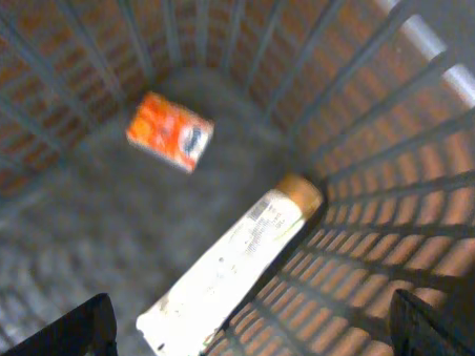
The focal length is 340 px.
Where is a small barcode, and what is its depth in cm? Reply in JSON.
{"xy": [259, 209], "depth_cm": 33.0}
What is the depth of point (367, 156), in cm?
28.2
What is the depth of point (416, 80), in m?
0.20
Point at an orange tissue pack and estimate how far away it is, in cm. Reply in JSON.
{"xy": [167, 130], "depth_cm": 34.4}
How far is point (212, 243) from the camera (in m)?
0.35
